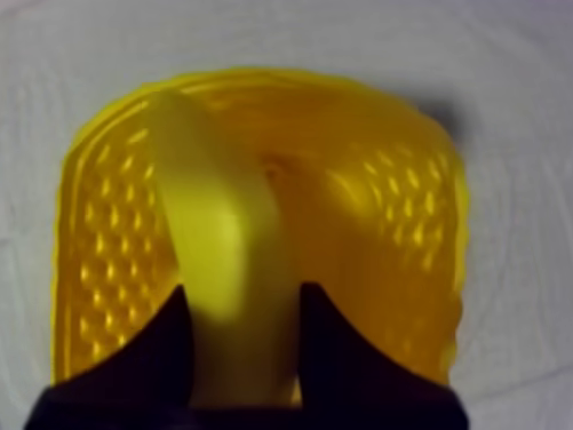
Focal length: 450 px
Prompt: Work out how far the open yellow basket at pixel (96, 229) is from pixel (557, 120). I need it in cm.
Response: 31.7 cm

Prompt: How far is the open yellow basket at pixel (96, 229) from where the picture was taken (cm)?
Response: 20.5 cm

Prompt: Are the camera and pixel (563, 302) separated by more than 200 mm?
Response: Yep

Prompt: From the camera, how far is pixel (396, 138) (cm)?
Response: 20.4 cm

